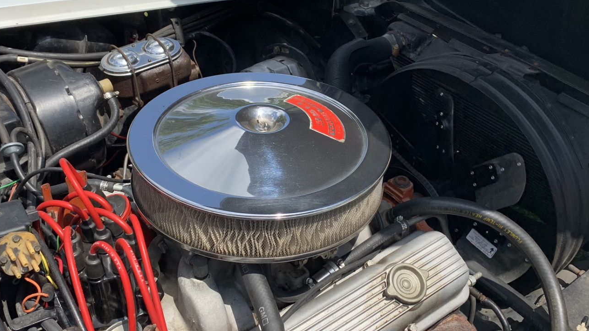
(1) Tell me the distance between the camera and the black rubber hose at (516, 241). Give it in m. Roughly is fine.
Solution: 1.4 m.
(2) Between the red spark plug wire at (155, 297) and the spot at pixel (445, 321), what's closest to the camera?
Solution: The red spark plug wire at (155, 297).
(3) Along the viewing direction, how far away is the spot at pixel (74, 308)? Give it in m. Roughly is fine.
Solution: 1.2 m.
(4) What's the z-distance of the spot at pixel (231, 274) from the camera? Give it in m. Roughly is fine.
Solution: 1.4 m.
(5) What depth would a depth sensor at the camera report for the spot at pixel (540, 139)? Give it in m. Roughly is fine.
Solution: 1.4 m.
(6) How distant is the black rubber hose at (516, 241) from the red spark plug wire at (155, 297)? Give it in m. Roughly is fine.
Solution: 0.5 m.
